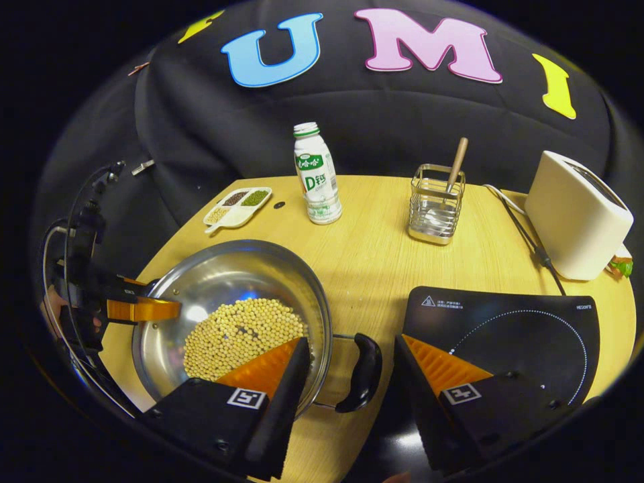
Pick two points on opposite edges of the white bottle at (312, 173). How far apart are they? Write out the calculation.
Real size ≈ 5.8 cm
Opposite edges: (299, 177), (334, 168)
Size in the image = √((334 − 299)² + (177 − 168)²) = 36 px
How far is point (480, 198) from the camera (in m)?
0.414
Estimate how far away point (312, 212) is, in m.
0.389
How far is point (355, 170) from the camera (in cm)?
62.9
